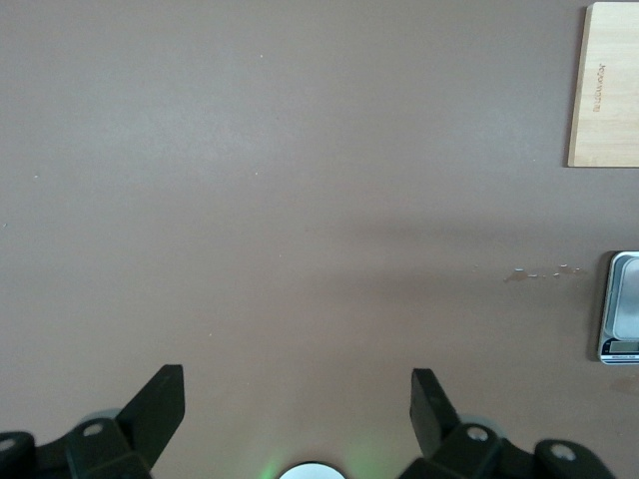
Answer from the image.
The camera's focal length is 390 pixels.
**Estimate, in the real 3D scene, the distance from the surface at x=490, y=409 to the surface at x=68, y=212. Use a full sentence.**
The actual distance between the surface at x=490, y=409 and the surface at x=68, y=212 is close to 81.0 cm.

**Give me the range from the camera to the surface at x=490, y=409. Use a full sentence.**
The depth of the surface at x=490, y=409 is 71.0 cm.

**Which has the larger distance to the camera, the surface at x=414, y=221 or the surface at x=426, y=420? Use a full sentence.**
Between the surface at x=414, y=221 and the surface at x=426, y=420, the object deeper in the scene is the surface at x=414, y=221.

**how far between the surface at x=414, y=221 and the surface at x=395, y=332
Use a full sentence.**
The straight-line distance between the surface at x=414, y=221 and the surface at x=395, y=332 is 19.8 cm.

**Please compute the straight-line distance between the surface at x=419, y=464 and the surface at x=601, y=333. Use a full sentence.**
The actual distance between the surface at x=419, y=464 and the surface at x=601, y=333 is close to 74.3 cm.

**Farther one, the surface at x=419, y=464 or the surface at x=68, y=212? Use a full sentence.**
From the camera's viewpoint, the farther of the surface at x=419, y=464 and the surface at x=68, y=212 is the surface at x=68, y=212.

